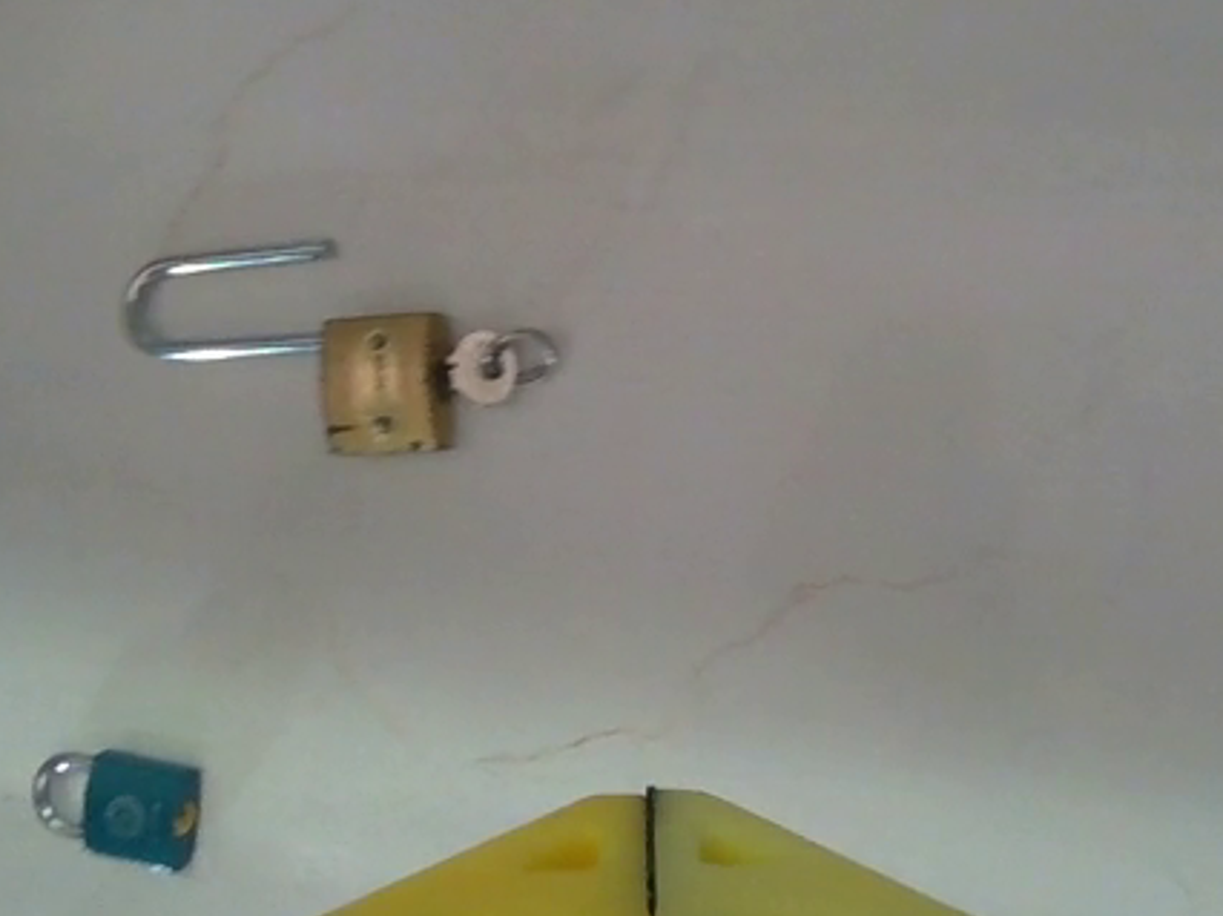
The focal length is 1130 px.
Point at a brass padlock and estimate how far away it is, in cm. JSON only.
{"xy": [391, 371], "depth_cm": 23.8}
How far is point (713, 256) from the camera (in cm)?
23.4
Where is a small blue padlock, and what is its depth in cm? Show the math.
Position in the image: (142, 802)
Opposite edges: (104, 855), (127, 754)
Apparent size = sqrt((127 - 104)**2 + (855 - 754)**2) = 104 px
Actual size ~ 2.4 cm
Depth = focal length * actual size / apparent size = 1130 * 2.4 / 104 = 26.1 cm
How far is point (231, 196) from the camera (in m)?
0.258
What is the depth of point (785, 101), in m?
0.229
